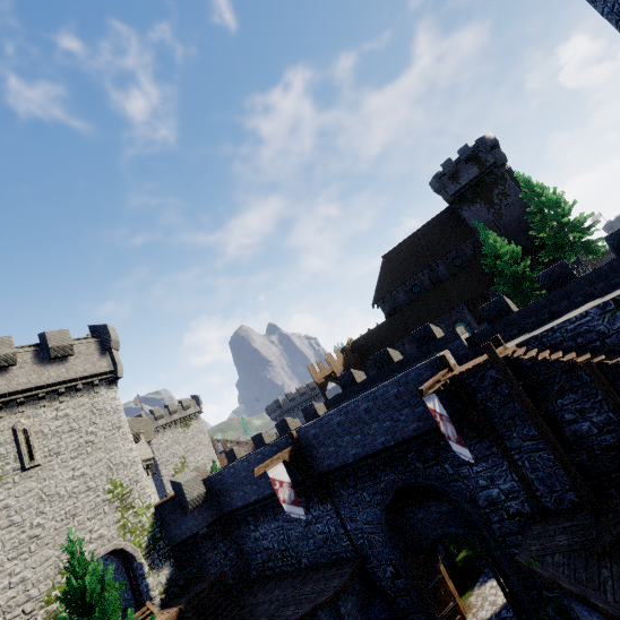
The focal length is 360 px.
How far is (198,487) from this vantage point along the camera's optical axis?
24.7 m

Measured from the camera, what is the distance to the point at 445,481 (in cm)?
1635

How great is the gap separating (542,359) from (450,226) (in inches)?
1337

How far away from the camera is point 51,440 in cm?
2220

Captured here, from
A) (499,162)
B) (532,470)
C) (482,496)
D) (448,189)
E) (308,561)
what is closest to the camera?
(532,470)

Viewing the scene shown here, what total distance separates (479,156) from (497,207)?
5.95 meters

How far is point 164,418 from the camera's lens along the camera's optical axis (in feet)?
199

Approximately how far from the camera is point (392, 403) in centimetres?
1701

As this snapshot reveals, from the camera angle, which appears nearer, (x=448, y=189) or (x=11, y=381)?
(x=11, y=381)

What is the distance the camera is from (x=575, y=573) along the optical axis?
10.6 m

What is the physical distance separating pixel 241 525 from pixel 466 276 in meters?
31.5

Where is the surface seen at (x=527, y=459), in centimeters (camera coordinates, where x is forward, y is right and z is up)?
(1422, 859, -580)

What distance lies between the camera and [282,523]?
2271cm

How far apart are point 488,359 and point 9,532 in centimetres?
2409

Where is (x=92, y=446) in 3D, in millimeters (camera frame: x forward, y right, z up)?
(23422, -13349, -8291)

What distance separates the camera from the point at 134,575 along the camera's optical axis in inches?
879

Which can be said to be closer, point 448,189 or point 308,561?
point 308,561

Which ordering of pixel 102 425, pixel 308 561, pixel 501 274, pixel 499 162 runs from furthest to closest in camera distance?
pixel 499 162
pixel 501 274
pixel 102 425
pixel 308 561

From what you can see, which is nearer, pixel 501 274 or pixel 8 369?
pixel 8 369

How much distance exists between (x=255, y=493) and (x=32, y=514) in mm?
11569

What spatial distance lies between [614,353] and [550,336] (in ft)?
6.53

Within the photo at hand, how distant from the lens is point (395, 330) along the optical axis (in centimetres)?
4393

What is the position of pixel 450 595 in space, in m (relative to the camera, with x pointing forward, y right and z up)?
(17.46, 6.66, -13.25)
